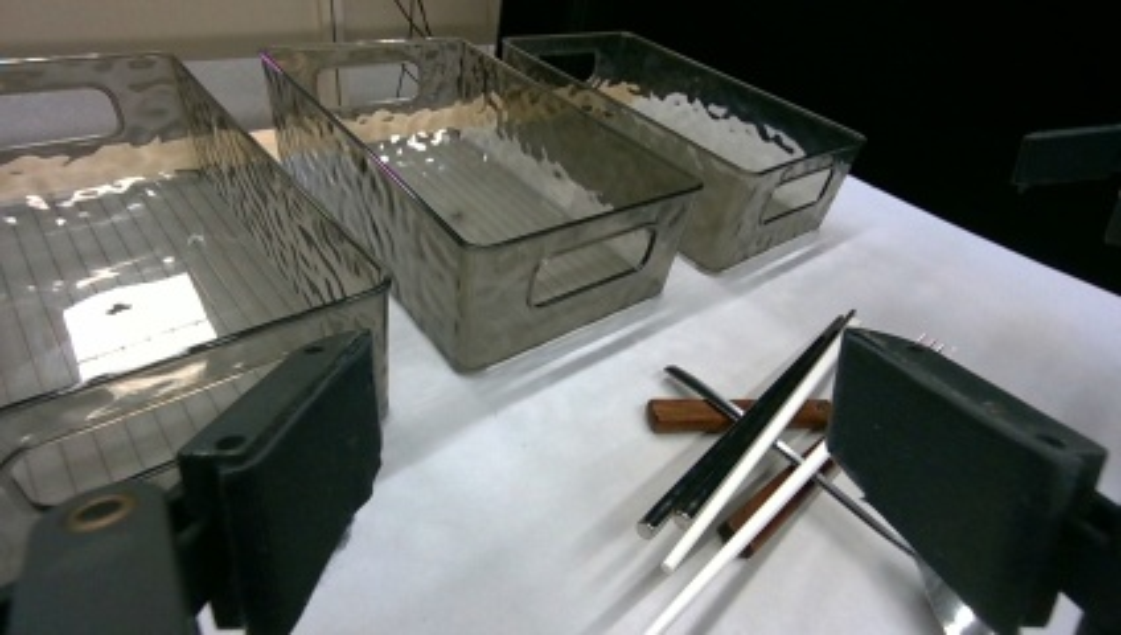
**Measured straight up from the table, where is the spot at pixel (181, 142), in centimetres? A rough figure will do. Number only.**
2

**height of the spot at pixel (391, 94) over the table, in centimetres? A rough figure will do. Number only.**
4

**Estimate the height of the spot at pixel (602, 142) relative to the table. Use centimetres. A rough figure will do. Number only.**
7

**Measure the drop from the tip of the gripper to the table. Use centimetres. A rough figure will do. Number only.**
13

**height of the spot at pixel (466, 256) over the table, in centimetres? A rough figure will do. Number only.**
7

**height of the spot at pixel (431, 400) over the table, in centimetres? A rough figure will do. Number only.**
0

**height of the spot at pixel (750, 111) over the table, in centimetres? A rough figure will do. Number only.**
6

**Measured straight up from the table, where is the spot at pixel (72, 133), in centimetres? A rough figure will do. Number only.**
3

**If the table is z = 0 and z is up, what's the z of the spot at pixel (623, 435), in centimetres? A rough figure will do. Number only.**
0

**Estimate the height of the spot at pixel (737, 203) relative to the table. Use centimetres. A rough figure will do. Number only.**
6

